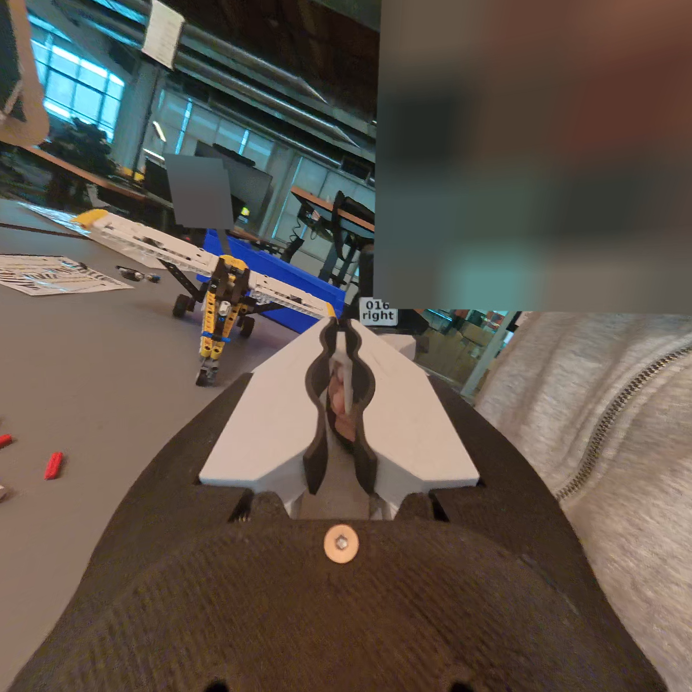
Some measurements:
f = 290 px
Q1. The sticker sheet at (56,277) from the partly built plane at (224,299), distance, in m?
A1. My estimate is 0.218 m.

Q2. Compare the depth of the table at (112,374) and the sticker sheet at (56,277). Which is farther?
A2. The sticker sheet, it's more distant.

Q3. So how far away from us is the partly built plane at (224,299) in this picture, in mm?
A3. It's roughly 310 mm from the lens.

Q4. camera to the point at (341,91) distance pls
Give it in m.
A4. Roughly 4.118 m from the viewpoint.

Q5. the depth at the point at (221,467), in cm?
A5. The depth is 6.7 cm.

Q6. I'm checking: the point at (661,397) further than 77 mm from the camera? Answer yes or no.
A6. yes

